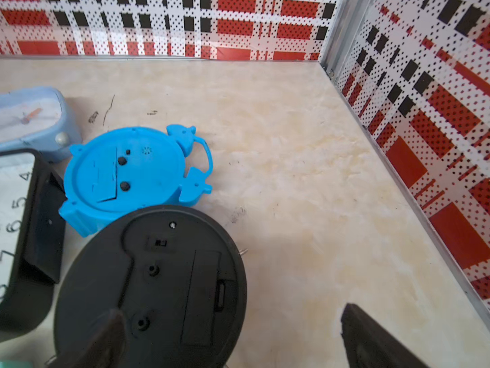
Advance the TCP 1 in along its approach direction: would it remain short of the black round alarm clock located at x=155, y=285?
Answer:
yes
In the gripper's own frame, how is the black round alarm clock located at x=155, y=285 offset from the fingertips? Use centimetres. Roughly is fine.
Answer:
The fingertips will meet the black round alarm clock located at x=155, y=285 after a gripper-frame move of 5 cm left, 3 cm down and 4 cm forward.
